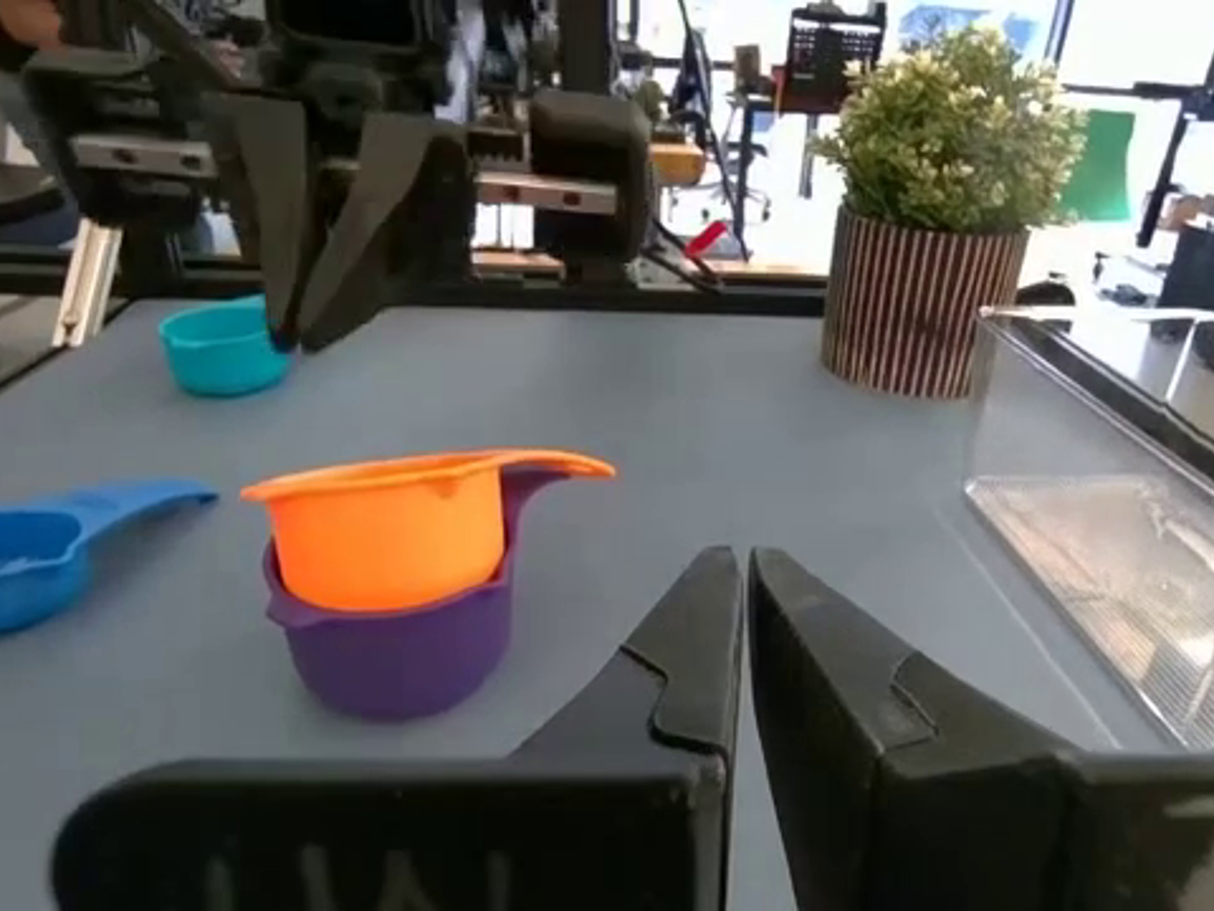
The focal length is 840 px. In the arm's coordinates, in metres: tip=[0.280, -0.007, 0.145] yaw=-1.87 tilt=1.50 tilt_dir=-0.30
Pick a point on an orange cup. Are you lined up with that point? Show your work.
Orange cup: pixel (395, 520)
Where the gripper would land, going straight down: below the picture
Offset right in the picture ≈ -0.095 m
Offset up in the picture ≈ 0.137 m
Picture right, in the arm's axes = (cos(yaw), sin(yaw)) = (cos(-1.87), sin(-1.87)) = (-0.295, -0.956)
Picture up, in the arm's axes = (-sin(yaw), cos(yaw)) = (0.956, -0.295)
Move = offset right · picture right + offset up · picture up = -0.095 · (-0.295, -0.956) + 0.137 · (0.956, -0.295) = (0.159, 0.050) m
Target = tip + move = (0.280, -0.007) + (0.159, 0.050) = (0.439, 0.043) m
Length of the move = √(0.159² + 0.050²) = 0.167 m
Lined up (within 0.02 m)? 0.167 ≥ 0.02, so no
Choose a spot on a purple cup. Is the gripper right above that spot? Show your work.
Purple cup: pixel (395, 646)
Where the gripper would land, going straight down: below the picture
Offset right in the picture ≈ -0.093 m
Offset up in the picture ≈ 0.123 m
Picture right, in the arm's axes = (cos(yaw), sin(yaw)) = (cos(-1.87), sin(-1.87)) = (-0.295, -0.956)
Picture up, in the arm's axes = (-sin(yaw), cos(yaw)) = (0.956, -0.295)
Move = offset right · picture right + offset up · picture up = -0.093 · (-0.295, -0.956) + 0.123 · (0.956, -0.295) = (0.145, 0.053) m
Target = tip + move = (0.280, -0.007) + (0.145, 0.053) = (0.425, 0.046) m
Length of the move = √(0.145² + 0.053²) = 0.154 m
Lined up (within 0.02 m)? 0.154 ≥ 0.02, so no
